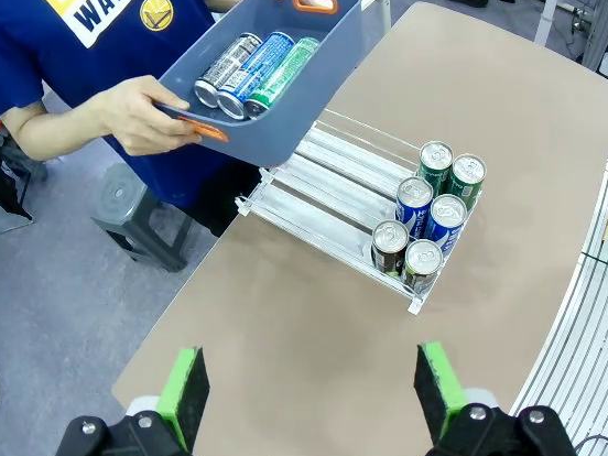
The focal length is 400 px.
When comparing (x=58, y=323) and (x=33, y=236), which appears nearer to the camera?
(x=58, y=323)

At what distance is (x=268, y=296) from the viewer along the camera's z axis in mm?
678

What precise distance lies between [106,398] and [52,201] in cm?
125.2

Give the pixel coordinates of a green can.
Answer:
(284, 74)

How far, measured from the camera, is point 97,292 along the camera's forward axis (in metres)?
1.75

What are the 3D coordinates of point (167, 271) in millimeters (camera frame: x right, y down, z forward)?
(-624, 199, 1739)

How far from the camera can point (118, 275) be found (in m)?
1.77

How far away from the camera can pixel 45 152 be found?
0.51 m

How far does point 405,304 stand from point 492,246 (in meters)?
0.19

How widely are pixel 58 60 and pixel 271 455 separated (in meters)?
0.70

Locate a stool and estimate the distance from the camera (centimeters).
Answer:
(133, 209), 140.1 centimeters

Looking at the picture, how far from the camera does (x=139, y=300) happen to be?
170.2 cm

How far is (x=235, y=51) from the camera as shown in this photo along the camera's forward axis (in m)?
0.52

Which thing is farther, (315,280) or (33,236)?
(33,236)

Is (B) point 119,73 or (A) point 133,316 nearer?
(B) point 119,73

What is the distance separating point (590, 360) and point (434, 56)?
2.481 ft

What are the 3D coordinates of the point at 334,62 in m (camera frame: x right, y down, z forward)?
(0.039, -0.218, 0.491)

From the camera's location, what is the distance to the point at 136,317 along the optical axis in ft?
5.47

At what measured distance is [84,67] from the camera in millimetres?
502
